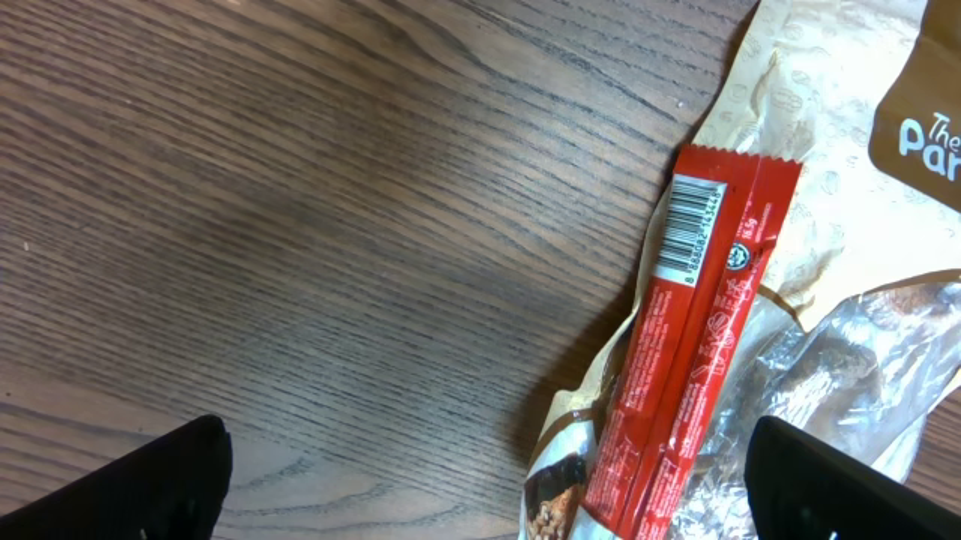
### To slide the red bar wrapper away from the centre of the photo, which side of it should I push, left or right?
left

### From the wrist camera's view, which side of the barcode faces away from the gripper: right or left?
right

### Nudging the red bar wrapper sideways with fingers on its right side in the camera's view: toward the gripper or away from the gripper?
toward the gripper

